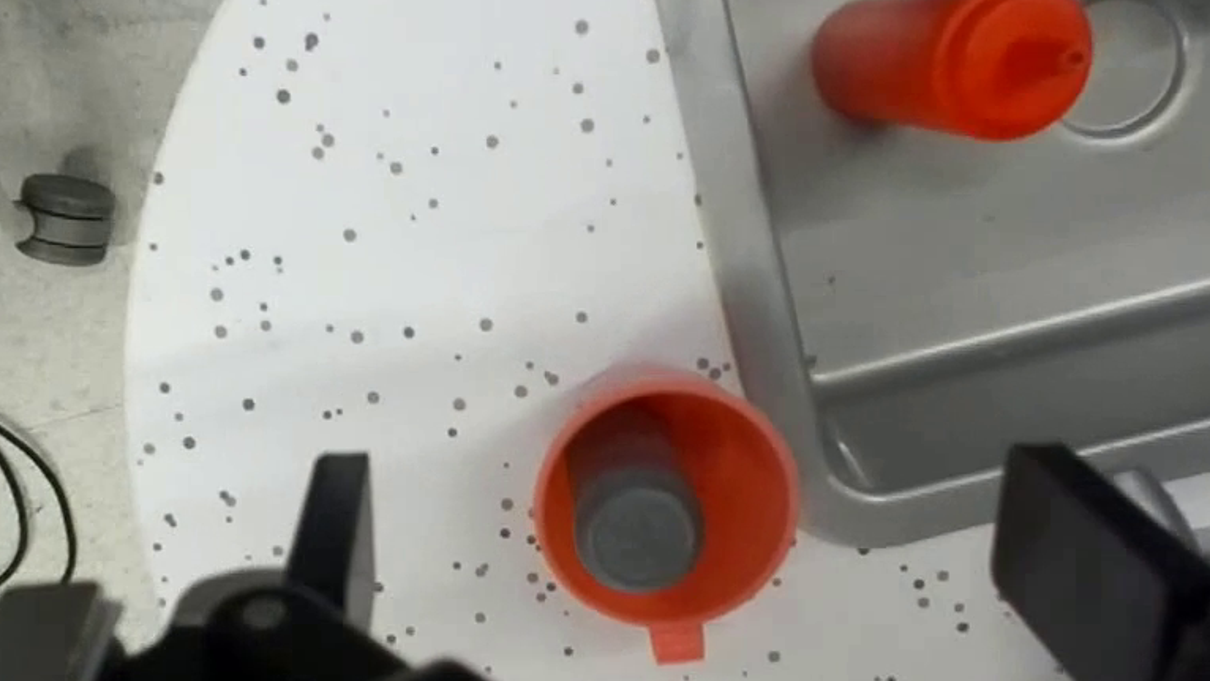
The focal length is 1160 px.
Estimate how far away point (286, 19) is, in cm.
26.4
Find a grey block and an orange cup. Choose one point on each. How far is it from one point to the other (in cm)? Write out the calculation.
Grey block: at (640, 538), depth ≈ 22.7 cm
Orange cup: at (740, 485), depth ≈ 24.3 cm
Offset in the image plane ≈ 2.4 cm
Depth offset = 24.3 - 22.7 = 1.6 cm
Distance = √(offset in the image plane² + depth offset²) = √(2.4² + 1.6²) = 2.9 cm
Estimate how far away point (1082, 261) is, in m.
0.322
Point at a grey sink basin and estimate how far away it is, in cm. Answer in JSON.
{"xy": [747, 231], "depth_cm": 25.9}
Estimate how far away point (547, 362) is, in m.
0.279
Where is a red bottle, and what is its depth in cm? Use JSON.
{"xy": [945, 59], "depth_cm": 23.3}
